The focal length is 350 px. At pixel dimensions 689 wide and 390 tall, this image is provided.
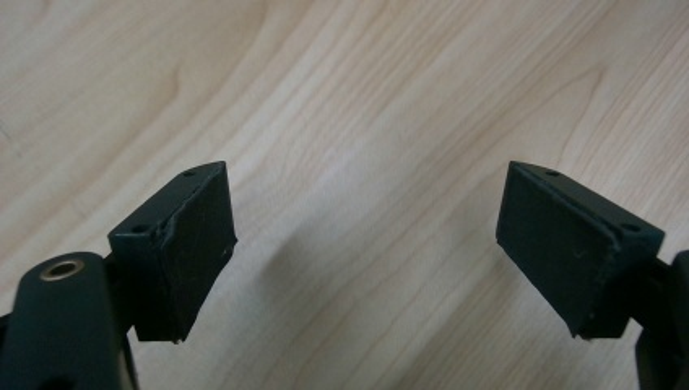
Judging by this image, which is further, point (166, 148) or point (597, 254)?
point (166, 148)

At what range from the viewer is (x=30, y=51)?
0.567 feet

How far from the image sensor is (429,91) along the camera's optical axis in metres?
0.138

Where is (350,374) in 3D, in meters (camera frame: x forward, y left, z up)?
(0.105, -0.002, -0.054)

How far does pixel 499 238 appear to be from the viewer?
11.0 centimetres

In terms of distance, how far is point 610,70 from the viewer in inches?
5.22

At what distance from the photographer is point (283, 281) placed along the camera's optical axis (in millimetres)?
118

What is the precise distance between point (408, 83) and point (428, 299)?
0.083 m

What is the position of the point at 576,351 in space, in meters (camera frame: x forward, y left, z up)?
(0.101, -0.067, -0.045)

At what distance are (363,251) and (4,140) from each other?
0.165 meters

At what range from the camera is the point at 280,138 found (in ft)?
0.453

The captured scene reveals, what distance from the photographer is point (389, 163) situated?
0.129 meters

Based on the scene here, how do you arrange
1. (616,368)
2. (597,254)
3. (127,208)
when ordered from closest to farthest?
(597,254)
(616,368)
(127,208)

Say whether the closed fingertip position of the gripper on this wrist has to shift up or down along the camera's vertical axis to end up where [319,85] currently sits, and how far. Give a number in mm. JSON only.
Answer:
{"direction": "up", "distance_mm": 41}

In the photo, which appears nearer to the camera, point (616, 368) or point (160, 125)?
point (616, 368)

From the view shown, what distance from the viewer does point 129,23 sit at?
172mm

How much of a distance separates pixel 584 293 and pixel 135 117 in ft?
0.552

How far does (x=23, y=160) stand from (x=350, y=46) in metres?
0.147

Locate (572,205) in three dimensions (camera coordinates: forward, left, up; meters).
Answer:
(0.074, -0.048, -0.002)

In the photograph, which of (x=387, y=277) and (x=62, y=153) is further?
(x=62, y=153)

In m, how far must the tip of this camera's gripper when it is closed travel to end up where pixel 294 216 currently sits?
0.031

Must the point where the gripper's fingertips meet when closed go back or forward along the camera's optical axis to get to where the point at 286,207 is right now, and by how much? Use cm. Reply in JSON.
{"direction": "forward", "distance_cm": 2.0}

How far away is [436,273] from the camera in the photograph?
4.46 inches

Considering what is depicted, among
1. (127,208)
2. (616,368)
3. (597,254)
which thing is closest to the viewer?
(597,254)

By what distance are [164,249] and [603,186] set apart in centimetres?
13.2

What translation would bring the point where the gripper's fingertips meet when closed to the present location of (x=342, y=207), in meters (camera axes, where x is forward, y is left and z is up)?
(0.017, 0.006, -0.009)

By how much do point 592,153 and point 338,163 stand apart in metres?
0.089
